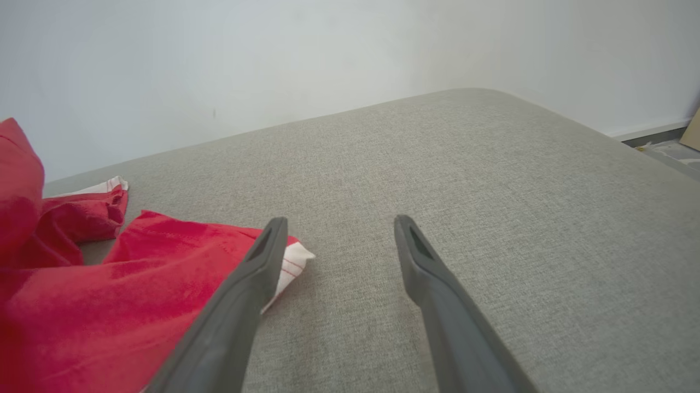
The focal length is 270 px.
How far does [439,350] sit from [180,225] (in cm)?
20.2

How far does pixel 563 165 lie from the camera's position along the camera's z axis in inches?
8.84

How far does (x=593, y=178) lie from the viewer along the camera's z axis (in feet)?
0.69

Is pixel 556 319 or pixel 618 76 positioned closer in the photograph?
pixel 556 319

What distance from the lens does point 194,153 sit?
34.1cm

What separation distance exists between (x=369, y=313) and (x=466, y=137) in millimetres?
221

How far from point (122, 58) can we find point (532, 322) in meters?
0.68

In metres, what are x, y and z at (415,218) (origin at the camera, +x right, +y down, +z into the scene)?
(0.045, 0.000, 0.194)

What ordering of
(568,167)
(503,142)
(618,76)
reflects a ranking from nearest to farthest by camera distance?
1. (568,167)
2. (503,142)
3. (618,76)

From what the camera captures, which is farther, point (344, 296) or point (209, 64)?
point (209, 64)

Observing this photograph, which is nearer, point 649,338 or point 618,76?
point 649,338

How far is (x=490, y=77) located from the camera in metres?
0.59

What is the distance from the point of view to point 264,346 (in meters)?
0.14

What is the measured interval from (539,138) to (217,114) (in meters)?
0.55

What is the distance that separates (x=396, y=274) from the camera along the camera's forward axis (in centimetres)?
16.2

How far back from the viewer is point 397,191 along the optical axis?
220 millimetres

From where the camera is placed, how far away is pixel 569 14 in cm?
53.7

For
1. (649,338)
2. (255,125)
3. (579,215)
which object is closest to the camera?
(649,338)

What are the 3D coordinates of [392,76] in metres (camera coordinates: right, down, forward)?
(0.082, -0.296, 0.554)

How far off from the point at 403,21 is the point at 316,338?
0.58 meters

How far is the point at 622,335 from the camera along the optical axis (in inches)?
4.86

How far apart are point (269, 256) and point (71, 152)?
0.71m

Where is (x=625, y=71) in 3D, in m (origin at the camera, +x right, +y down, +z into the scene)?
(0.687, -0.371, 0.637)
